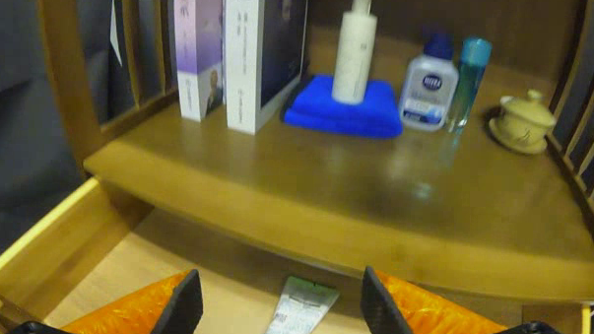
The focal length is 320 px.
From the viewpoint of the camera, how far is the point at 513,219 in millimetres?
249

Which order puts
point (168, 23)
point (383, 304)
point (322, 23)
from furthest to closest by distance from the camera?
1. point (322, 23)
2. point (168, 23)
3. point (383, 304)

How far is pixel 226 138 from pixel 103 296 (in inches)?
9.37

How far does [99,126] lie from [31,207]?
0.682 meters

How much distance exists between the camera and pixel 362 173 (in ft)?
0.978

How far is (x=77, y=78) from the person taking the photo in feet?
0.789

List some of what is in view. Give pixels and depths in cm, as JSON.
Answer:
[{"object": "teal bottle", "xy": [468, 78], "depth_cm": 32.9}, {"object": "small lidded cup", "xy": [522, 120], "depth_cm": 31.4}, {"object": "wooden drawer", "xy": [45, 254], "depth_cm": 22.7}, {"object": "blue folded cloth", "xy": [339, 110], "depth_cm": 35.1}, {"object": "countertop", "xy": [339, 195], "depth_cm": 27.3}, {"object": "white pump bottle", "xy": [356, 42], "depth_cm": 34.8}]

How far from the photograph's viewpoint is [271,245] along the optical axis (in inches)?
8.91

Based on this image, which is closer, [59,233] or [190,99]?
[59,233]

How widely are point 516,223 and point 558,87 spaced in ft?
0.945

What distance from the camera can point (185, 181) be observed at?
27.3 cm

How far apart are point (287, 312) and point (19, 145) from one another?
835 mm

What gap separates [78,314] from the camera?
0.789 feet

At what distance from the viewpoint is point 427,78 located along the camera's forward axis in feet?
1.082

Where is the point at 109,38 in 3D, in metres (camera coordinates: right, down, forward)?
(-0.498, -0.383, 0.689)

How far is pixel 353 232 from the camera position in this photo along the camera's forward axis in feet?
0.783

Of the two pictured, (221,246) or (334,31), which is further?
(334,31)

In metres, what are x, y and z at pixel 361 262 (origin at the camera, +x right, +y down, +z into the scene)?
(0.045, 0.077, 0.214)
